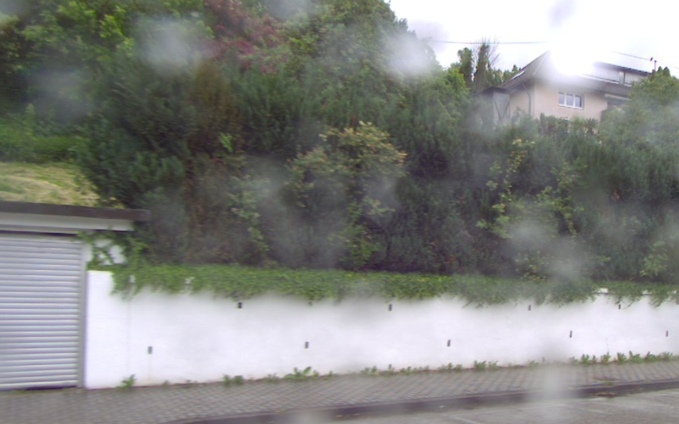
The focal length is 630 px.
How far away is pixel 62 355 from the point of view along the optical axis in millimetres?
9543

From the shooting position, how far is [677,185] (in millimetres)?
15049

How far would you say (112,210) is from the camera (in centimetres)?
987

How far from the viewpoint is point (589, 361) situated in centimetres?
1315

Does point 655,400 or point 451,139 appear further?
point 655,400

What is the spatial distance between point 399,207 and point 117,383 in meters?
5.61

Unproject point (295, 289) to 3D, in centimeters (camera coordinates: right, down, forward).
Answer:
(-73, 125, 1073)

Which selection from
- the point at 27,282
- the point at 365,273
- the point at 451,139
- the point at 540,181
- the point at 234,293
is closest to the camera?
the point at 27,282

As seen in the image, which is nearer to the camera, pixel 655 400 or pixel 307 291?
pixel 307 291

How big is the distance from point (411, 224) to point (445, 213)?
2.43 ft

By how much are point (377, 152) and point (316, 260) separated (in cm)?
217

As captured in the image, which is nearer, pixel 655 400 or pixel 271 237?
pixel 271 237

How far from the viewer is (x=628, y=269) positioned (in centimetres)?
1438

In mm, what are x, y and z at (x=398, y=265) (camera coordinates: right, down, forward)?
(1154, 986, 12182)

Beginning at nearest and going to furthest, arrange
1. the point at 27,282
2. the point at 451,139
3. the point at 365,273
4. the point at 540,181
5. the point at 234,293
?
the point at 27,282
the point at 234,293
the point at 365,273
the point at 451,139
the point at 540,181

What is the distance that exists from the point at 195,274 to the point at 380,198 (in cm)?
365

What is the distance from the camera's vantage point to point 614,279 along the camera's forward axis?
1386cm

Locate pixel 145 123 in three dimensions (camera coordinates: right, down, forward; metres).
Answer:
(-2.92, -1.27, 10.20)

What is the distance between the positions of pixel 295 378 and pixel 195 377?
1.63 meters

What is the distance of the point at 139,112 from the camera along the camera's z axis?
33.6ft

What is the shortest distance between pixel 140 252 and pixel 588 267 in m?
9.54

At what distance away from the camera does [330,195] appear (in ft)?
37.3

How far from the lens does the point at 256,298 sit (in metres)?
10.6
